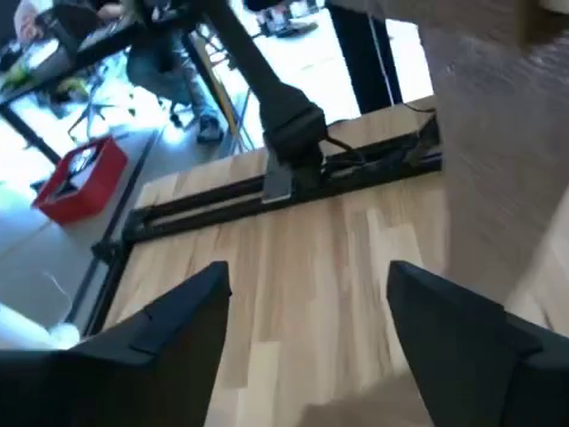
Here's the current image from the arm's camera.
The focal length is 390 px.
the point at x=264, y=228 distance to camera (cm): 61
the point at x=19, y=122 distance to camera (cm): 233
the point at x=311, y=173 distance to camera (cm): 58
the point at x=64, y=306 distance to camera (cm): 185
